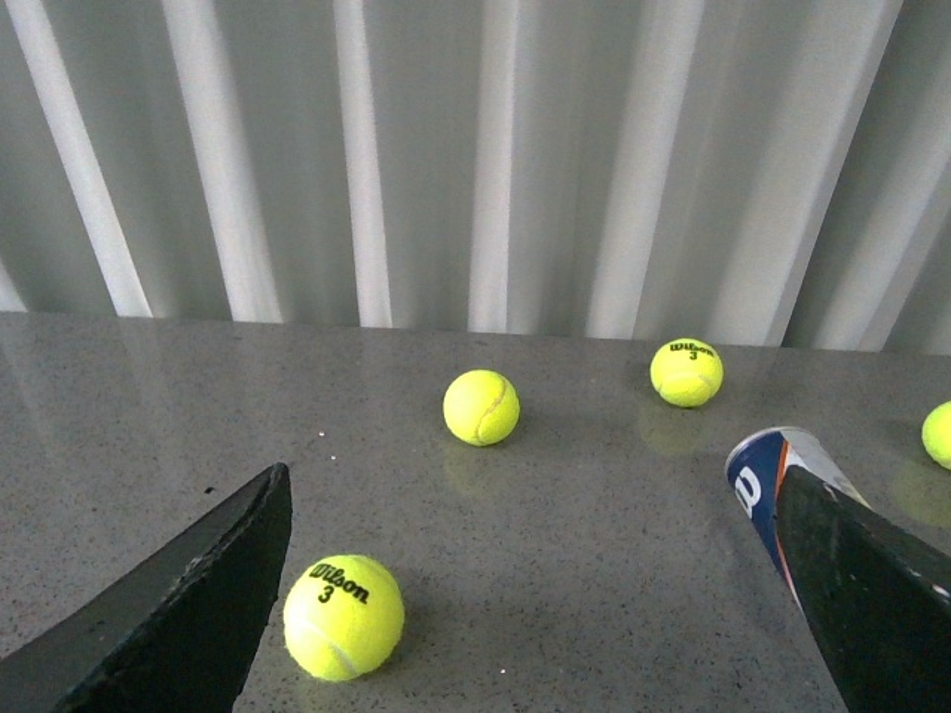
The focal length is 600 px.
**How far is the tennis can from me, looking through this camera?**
about 39.0 cm

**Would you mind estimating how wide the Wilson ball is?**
about 6.7 cm

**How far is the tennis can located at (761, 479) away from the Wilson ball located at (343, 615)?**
about 27.6 cm

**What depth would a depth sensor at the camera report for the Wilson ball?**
about 31.4 cm

